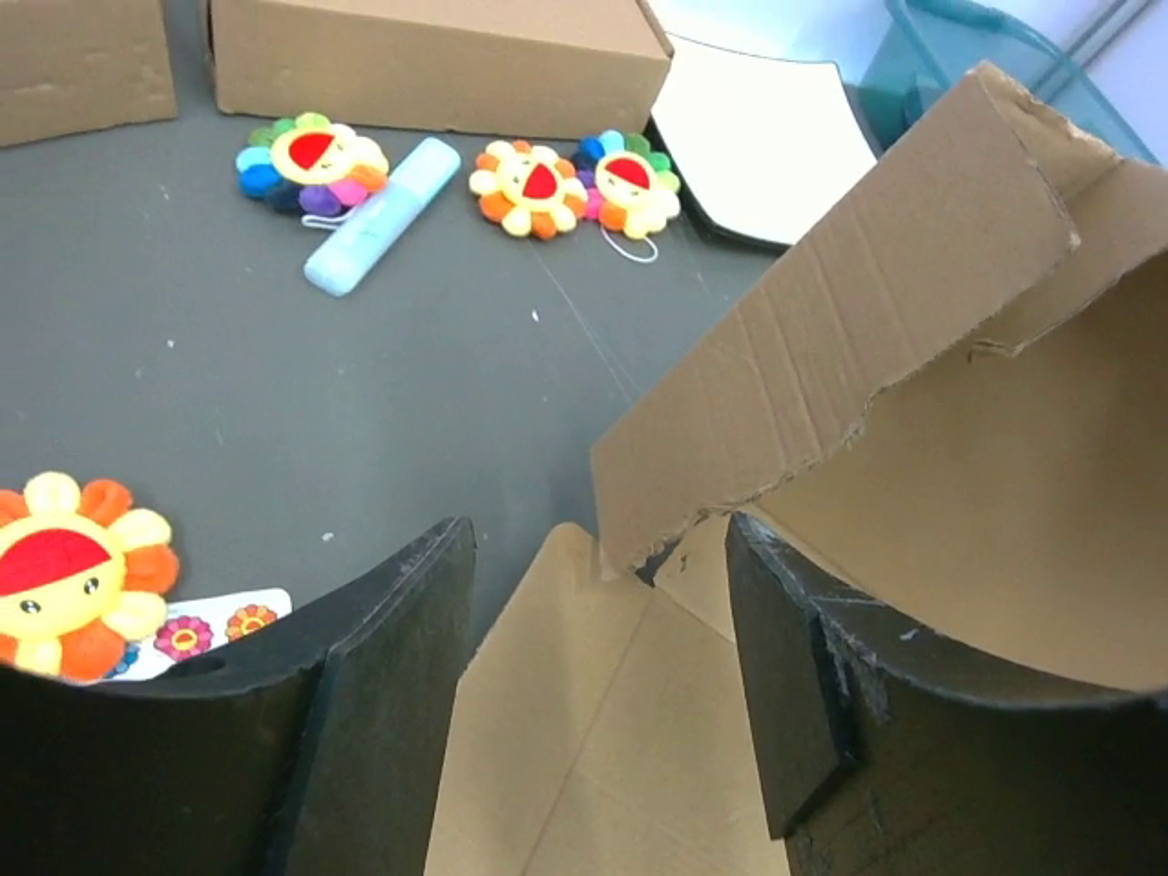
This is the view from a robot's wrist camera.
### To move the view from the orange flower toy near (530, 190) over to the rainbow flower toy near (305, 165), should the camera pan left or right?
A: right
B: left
B: left

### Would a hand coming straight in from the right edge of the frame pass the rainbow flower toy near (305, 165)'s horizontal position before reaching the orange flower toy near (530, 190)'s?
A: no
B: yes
A: no

